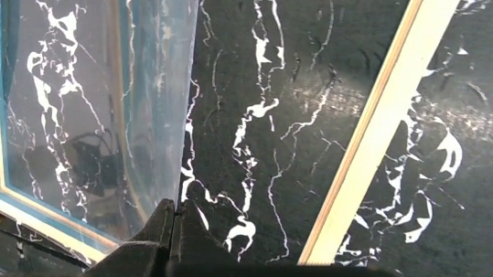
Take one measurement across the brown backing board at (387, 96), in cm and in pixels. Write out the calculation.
True span ≈ 2.2 cm
Endpoints: (372, 89), (408, 106)
Span in the image = √((408 − 372)² + (106 − 89)²) = 40 px
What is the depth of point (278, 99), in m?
0.259
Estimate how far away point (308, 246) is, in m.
0.295
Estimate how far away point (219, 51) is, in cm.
26.3
